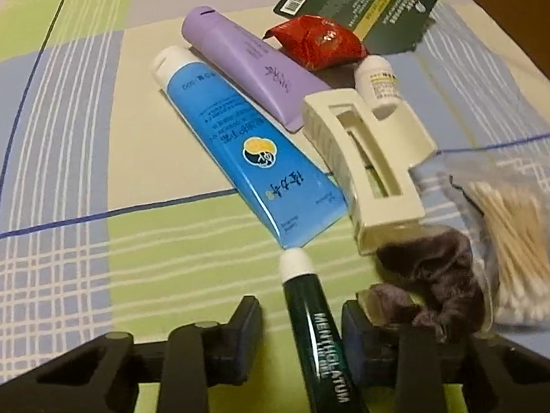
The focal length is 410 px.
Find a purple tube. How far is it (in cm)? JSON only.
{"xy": [278, 83], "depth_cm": 23.7}
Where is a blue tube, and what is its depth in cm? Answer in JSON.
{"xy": [281, 185], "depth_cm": 20.2}
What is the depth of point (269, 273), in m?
0.185
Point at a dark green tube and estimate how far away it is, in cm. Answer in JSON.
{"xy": [333, 394], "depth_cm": 12.9}
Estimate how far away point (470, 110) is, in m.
0.259
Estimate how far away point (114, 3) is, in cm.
30.5
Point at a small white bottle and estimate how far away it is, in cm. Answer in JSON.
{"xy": [375, 80], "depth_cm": 22.7}
